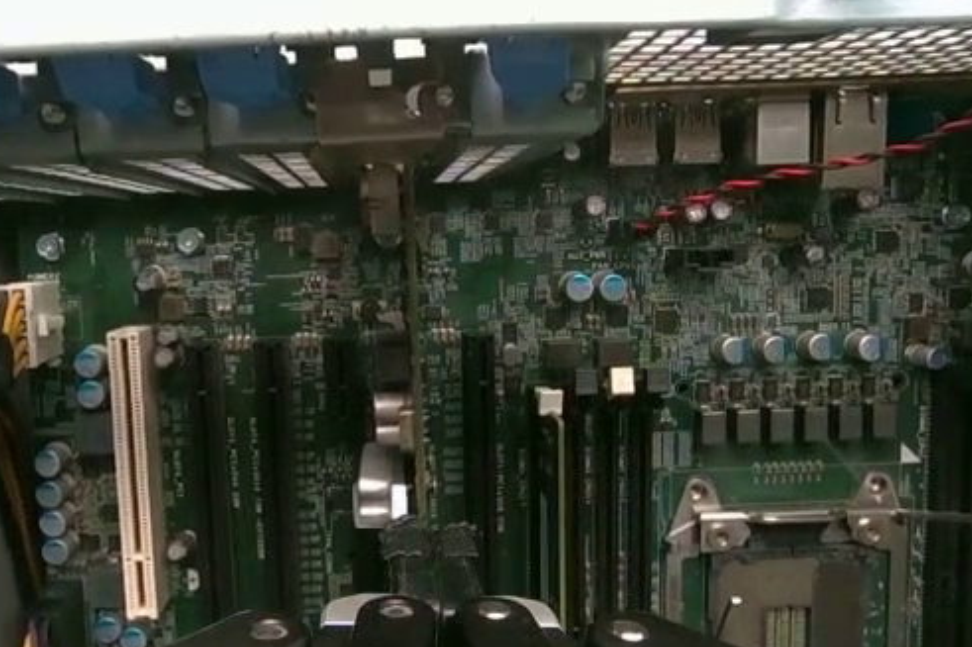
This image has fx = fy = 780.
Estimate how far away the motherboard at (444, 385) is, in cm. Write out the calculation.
Physical size ~ 26.7 cm
Opposite edges: (59, 366), (931, 409)
Size in the image = sqrt((931 - 59)**2 + (409 - 366)**2) = 873 px
Distance from the camera = focal length * physical size / size in the image = 780 * 26.7 / 873 = 23.9 cm
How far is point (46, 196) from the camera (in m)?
0.204
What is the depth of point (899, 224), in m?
0.233
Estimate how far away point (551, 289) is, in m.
0.234
